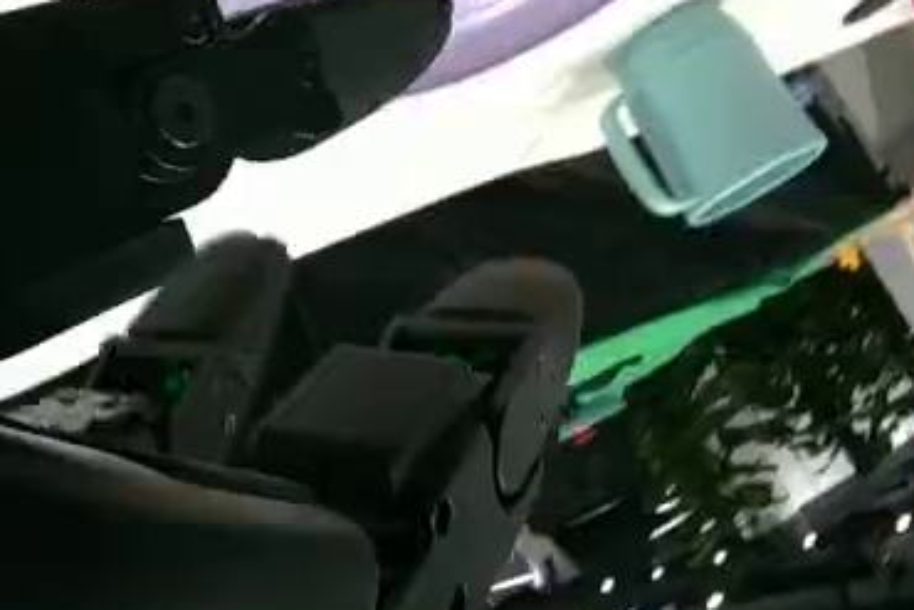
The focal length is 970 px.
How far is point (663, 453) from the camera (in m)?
4.422
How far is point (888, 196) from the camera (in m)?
1.124
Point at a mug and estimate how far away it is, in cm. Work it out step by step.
Position in the image: (715, 109)
Edge pixels: (621, 173), (769, 66)
Apparent span = √((769 − 621)² + (173 − 66)²) = 183 px
Physical span ≈ 9.2 cm
Depth = focal length × physical span / apparent span = 970 × 9.2 / 183 = 48.8 cm
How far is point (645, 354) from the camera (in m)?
1.198
